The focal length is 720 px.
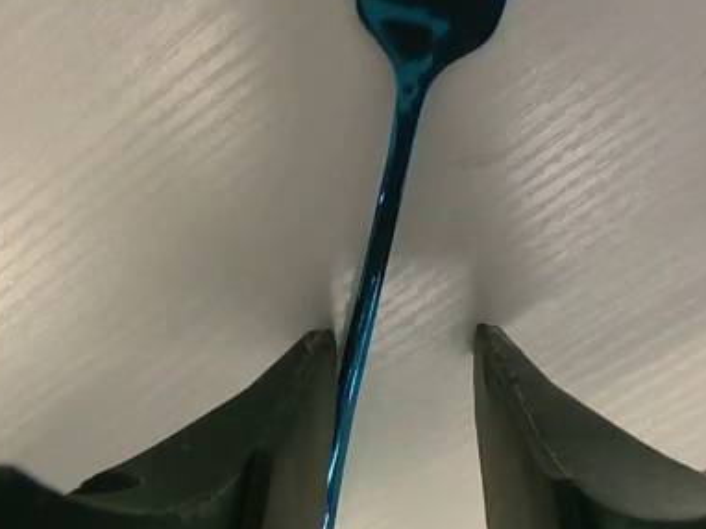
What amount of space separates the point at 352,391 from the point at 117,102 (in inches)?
2.92

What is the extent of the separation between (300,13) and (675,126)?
2.65 inches

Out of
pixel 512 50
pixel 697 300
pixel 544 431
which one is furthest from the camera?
pixel 697 300

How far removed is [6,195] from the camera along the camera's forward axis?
135 mm

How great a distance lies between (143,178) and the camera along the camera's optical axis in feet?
0.43

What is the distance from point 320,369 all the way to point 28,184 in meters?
0.06

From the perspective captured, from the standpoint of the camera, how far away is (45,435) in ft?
0.55

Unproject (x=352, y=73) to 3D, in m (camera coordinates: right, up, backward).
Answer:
(0.000, 0.032, -0.121)

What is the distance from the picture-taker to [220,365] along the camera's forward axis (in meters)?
0.15

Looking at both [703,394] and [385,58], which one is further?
[703,394]

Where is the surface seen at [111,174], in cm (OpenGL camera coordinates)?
(-4.3, 1.6, -13.2)

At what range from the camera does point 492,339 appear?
0.13 metres

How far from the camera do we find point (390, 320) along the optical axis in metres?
0.15

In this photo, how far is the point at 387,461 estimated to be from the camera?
0.17 m

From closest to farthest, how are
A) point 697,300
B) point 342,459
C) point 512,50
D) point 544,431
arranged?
point 544,431
point 512,50
point 697,300
point 342,459

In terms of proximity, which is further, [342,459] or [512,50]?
[342,459]

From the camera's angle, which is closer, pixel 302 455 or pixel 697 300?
pixel 302 455

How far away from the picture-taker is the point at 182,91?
0.12 meters

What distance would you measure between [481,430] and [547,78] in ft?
0.21

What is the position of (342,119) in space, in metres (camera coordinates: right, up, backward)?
(-0.002, 0.025, -0.125)

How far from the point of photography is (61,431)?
16.6cm

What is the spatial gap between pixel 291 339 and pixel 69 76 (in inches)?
2.54

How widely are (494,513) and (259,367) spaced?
0.197 ft
